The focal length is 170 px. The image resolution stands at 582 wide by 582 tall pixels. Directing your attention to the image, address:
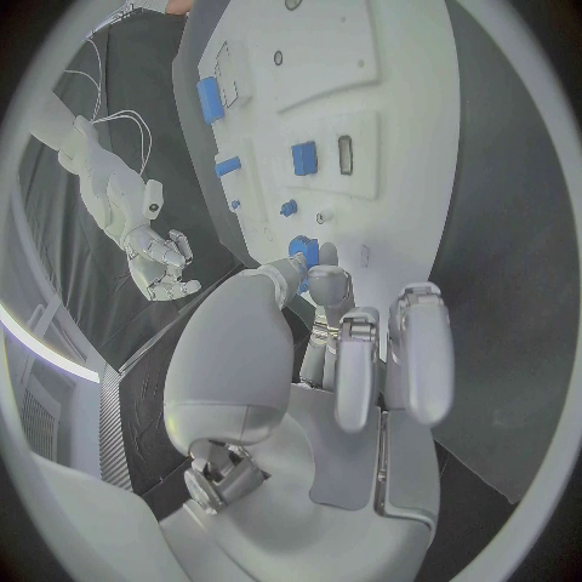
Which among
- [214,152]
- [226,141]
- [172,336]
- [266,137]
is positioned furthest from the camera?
[172,336]

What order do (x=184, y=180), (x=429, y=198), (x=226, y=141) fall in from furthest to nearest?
(x=184, y=180) → (x=226, y=141) → (x=429, y=198)

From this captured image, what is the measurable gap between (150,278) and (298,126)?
0.280 meters

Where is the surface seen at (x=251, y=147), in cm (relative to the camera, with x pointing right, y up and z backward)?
(-5.7, 16.2, -18.8)

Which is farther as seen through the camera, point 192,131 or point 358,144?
point 192,131

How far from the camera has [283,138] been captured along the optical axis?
0.465 ft

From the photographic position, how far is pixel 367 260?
0.146 meters

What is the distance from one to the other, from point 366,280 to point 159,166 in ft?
3.832

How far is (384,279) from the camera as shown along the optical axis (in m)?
0.140

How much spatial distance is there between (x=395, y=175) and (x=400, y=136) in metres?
0.022

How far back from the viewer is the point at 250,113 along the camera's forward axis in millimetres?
157

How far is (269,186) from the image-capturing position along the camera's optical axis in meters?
0.208

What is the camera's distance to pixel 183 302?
113.0 cm

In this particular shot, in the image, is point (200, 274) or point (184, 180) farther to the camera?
point (200, 274)

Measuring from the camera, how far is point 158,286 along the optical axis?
22.6cm

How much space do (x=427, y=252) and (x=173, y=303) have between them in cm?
141.5

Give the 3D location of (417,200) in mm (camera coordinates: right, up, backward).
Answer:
(84, 51, -86)

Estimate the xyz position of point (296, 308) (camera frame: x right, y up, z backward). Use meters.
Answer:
(0.007, -0.025, -0.354)

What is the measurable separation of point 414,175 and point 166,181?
118.1 centimetres

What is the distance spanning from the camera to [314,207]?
168 millimetres

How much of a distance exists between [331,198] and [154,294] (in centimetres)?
29.8

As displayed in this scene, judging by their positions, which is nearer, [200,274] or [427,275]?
[427,275]

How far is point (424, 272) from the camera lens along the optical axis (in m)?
0.104
